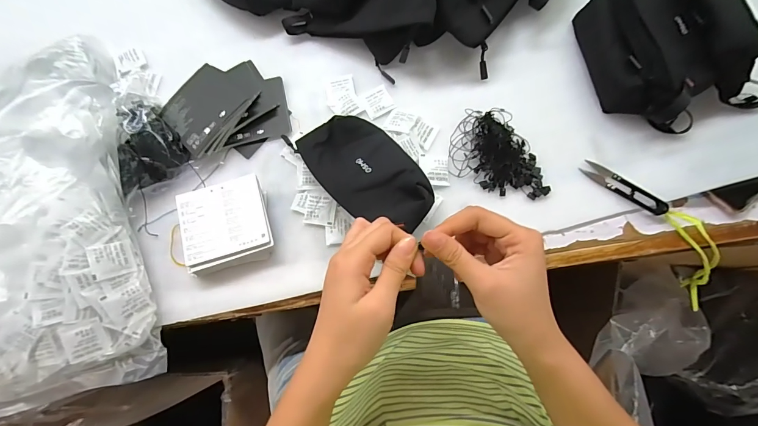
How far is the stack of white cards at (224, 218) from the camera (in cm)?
42.3
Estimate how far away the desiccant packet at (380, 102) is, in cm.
47.0
